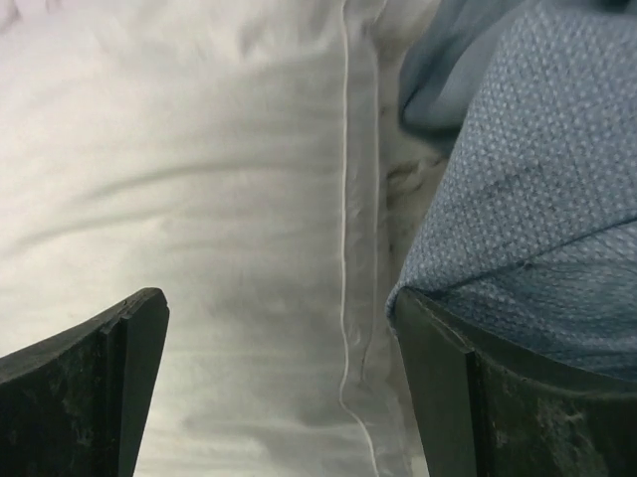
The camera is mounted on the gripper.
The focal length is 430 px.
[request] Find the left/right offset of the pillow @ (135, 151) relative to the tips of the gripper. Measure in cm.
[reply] 6.4 cm left
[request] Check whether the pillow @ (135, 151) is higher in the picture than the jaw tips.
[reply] yes
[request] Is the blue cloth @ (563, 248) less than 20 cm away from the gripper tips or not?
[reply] yes
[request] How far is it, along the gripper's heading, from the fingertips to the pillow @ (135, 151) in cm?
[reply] 6.8 cm
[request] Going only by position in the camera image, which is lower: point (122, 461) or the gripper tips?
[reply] point (122, 461)
